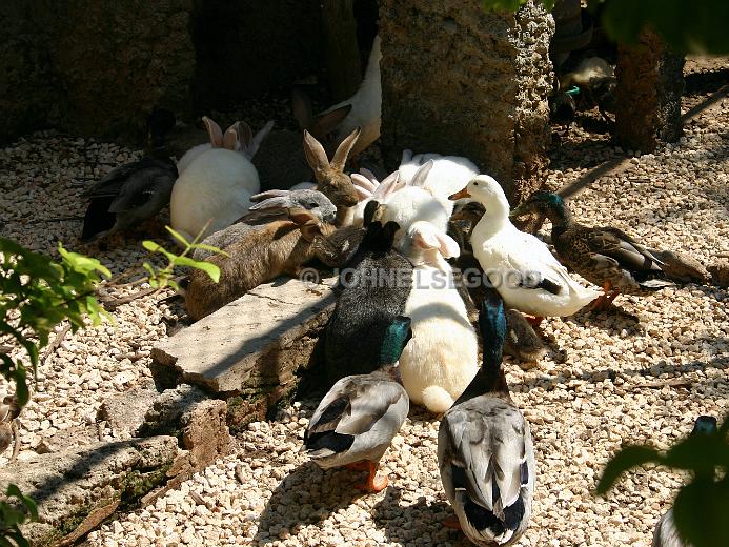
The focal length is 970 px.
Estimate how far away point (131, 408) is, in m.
4.55
